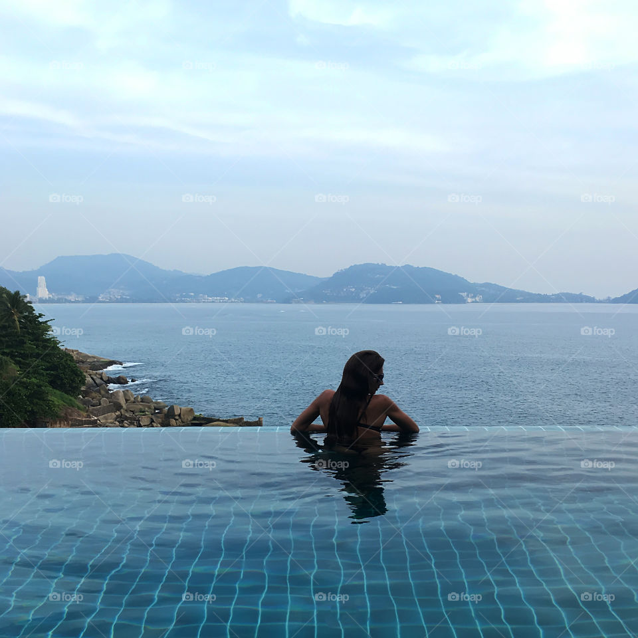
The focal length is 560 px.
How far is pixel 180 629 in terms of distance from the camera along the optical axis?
11.5 ft

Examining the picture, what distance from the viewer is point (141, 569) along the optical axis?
4273 mm

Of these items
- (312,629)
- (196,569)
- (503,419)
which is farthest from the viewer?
(503,419)

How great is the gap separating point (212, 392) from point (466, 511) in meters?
40.7

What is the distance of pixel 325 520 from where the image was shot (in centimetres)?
518

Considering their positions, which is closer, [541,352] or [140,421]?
[140,421]

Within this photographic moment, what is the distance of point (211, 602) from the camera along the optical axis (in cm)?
383

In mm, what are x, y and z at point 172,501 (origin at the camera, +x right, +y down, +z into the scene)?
(-1525, 1898, 5820)

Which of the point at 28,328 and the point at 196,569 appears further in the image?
the point at 28,328

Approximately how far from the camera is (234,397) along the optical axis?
4203 centimetres

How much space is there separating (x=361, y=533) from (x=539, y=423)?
3161 cm

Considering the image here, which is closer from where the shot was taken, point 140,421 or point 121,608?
point 121,608

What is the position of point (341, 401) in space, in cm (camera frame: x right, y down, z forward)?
(27, 97, 657)

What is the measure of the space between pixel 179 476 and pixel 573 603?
4485 millimetres

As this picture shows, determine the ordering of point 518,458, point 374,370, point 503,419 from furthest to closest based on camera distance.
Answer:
point 503,419 > point 518,458 > point 374,370

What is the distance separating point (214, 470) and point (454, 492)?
9.57 feet

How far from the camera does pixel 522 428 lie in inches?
358

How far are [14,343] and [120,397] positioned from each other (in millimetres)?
6410

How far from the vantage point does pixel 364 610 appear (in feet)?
12.2

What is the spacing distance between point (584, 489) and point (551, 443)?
2181 millimetres

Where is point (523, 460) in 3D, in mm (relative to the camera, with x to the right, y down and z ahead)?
(2704, 1869, 7402)

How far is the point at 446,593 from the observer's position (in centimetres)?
394

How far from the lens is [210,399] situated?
4147cm
